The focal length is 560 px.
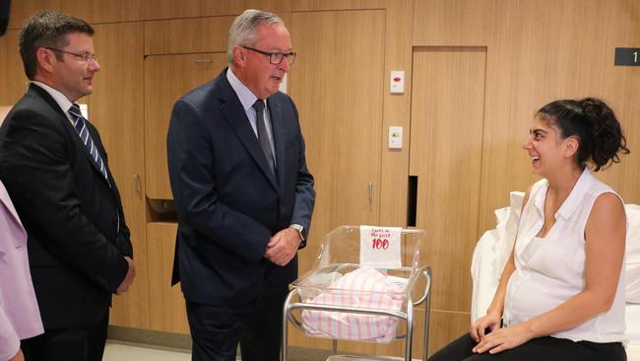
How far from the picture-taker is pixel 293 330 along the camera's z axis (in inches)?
139

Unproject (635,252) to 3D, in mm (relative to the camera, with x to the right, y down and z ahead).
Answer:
(1425, 322, 2506)

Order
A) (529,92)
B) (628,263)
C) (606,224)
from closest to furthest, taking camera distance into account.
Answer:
(606,224) → (628,263) → (529,92)

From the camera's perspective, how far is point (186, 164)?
1.86m

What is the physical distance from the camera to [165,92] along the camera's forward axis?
3.69m

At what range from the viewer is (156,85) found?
3.70m

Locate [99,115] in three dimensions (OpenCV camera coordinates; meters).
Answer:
(-1.52, -0.45, 3.85)

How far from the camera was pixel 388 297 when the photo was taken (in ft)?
5.88

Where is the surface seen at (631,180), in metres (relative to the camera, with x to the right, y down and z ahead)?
(1.76, 0.00, 3.14)

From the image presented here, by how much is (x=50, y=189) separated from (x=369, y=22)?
218 cm

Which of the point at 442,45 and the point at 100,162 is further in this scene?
the point at 442,45

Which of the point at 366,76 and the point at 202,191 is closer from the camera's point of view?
the point at 202,191

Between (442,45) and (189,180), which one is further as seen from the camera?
(442,45)

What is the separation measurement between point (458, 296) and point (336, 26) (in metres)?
1.81

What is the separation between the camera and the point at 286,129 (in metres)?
2.11

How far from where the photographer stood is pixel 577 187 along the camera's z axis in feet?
6.00

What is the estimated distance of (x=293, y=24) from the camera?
135 inches

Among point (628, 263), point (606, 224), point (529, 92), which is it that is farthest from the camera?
point (529, 92)

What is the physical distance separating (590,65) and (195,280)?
2.48m

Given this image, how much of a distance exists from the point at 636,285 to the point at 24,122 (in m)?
2.51

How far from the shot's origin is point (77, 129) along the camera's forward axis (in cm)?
198

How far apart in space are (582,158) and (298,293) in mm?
1065

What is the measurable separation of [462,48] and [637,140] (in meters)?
1.10
